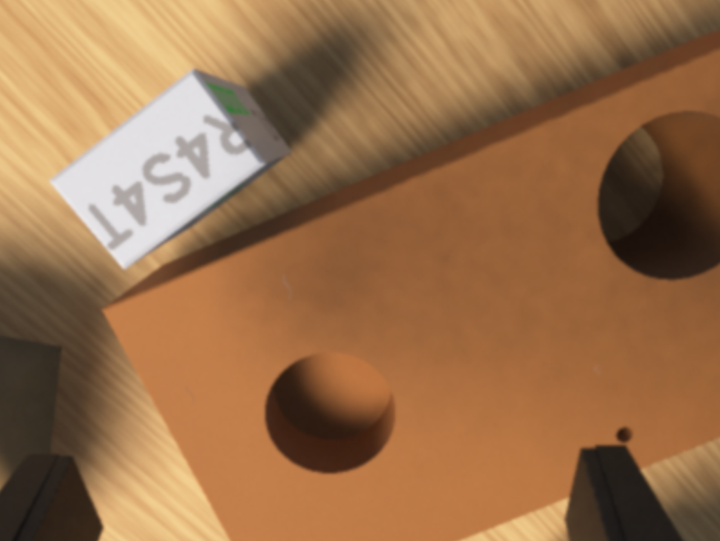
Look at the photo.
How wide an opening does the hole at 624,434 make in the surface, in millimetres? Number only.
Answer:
4
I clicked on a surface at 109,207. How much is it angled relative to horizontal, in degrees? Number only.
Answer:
0
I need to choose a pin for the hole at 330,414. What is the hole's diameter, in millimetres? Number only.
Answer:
30
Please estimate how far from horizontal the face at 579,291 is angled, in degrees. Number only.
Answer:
0
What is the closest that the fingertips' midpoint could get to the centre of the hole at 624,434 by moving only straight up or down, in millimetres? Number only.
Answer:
70
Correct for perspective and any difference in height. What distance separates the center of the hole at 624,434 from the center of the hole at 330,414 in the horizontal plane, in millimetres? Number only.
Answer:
69
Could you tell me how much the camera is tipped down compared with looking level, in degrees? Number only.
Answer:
78
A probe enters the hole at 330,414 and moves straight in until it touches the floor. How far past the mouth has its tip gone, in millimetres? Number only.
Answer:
18
